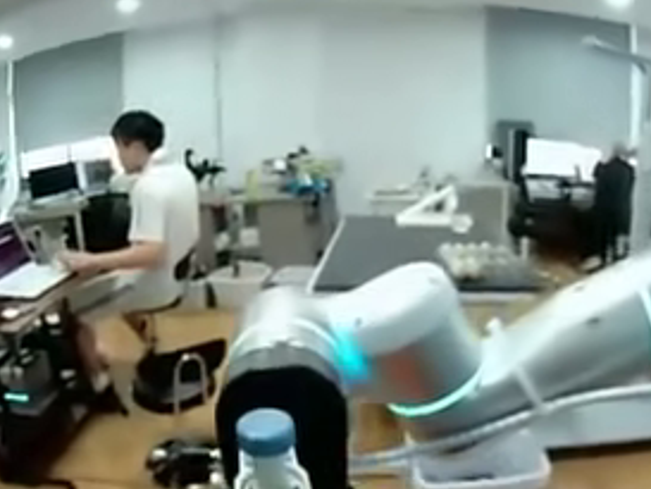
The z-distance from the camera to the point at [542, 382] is 0.4 metres.
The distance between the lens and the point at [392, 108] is 4.8 metres.
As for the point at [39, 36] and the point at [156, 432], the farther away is the point at [39, 36].
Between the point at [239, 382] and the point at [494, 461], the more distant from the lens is the point at [494, 461].
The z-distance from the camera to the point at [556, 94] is 4.7 metres.
